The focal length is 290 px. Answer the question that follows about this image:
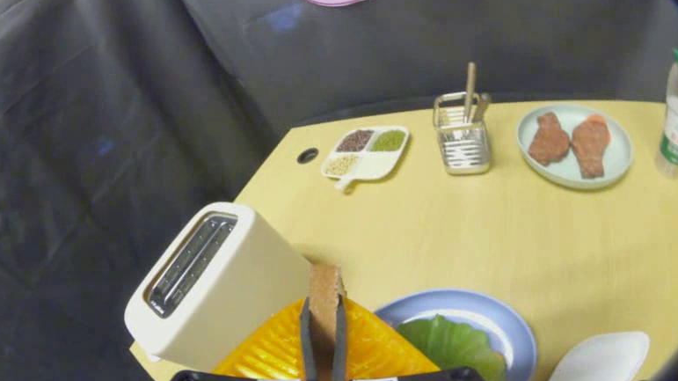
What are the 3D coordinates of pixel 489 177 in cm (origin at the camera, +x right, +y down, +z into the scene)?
(22.5, -2.2, 38.9)

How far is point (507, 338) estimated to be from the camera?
20.8 cm

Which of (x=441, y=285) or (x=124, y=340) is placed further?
(x=124, y=340)

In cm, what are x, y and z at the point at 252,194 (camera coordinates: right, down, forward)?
(-19.1, 1.1, 62.1)

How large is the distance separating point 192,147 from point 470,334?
0.831m

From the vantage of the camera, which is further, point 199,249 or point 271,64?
point 271,64

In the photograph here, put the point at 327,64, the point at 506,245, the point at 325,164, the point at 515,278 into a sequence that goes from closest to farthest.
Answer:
the point at 515,278, the point at 506,245, the point at 325,164, the point at 327,64

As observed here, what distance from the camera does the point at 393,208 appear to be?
1.395 feet

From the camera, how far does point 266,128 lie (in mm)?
917

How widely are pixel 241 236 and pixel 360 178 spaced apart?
10.77 inches

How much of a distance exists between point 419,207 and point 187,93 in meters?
0.732

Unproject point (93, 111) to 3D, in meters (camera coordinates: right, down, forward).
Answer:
(-0.633, -0.238, 0.516)

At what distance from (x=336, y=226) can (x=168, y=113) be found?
0.623 m

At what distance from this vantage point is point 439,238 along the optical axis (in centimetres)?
35.3

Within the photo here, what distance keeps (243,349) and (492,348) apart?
0.240m

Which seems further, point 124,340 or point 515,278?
point 124,340

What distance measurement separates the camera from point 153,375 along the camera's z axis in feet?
1.047

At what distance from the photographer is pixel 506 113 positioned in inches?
18.67

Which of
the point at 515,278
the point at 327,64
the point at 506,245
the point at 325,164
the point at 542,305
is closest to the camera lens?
the point at 542,305

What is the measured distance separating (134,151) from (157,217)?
22.2 cm

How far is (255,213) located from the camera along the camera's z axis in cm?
29.0

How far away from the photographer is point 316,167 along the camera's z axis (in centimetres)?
59.0

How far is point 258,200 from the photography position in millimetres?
595
